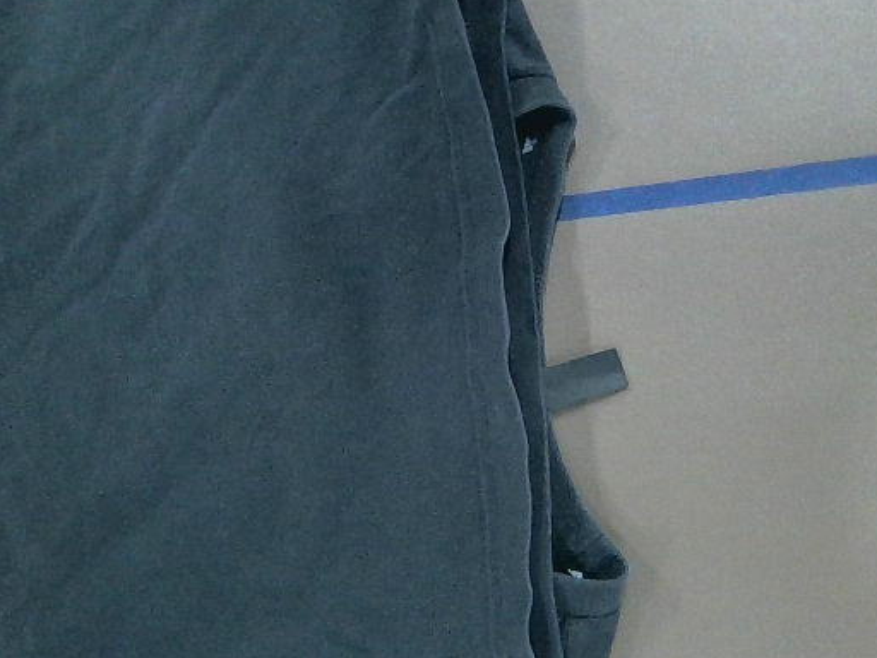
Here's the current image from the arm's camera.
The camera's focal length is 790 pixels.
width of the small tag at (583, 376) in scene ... 1.8 cm.
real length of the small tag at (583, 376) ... 3.1 cm.
